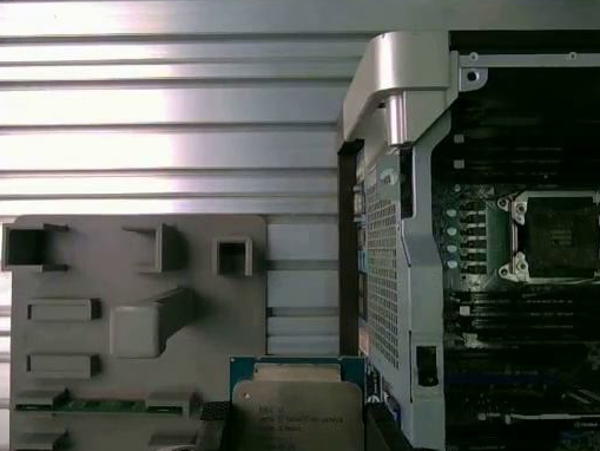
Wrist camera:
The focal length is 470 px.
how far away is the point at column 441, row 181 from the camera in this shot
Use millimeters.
roughly 389 mm

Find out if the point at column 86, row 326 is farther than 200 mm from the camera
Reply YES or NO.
YES

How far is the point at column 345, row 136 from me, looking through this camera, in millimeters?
roughly 345 mm

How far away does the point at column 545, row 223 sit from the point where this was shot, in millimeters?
roughly 390 mm

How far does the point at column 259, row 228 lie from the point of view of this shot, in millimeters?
roughly 398 mm

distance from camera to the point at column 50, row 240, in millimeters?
roughly 388 mm

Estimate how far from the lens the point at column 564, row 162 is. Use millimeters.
roughly 393 mm

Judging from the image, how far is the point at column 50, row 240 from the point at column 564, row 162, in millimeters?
roughly 434 mm

